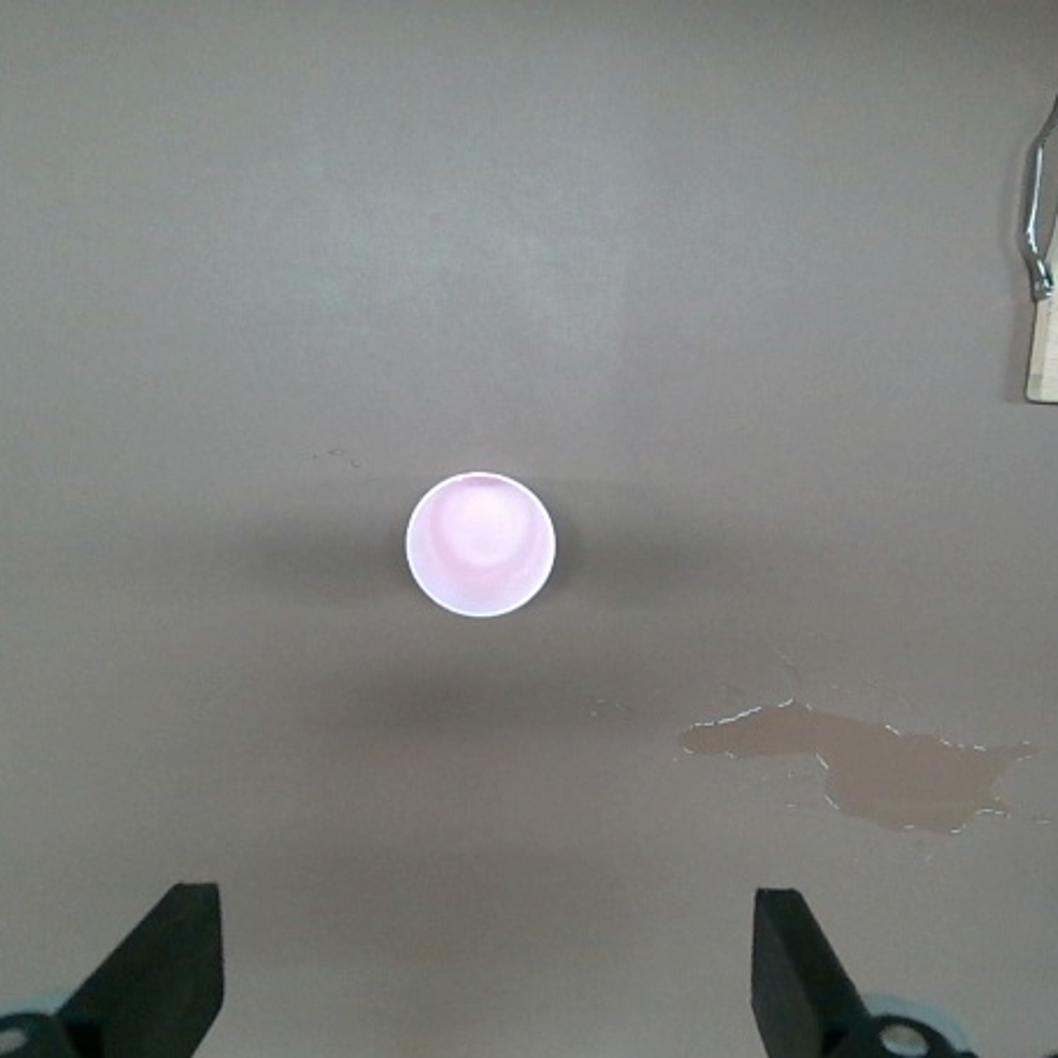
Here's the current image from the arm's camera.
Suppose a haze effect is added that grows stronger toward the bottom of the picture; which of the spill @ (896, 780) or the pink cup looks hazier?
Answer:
The spill.
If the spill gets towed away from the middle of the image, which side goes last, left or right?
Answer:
Left.
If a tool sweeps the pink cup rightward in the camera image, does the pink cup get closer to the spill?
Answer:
Yes.
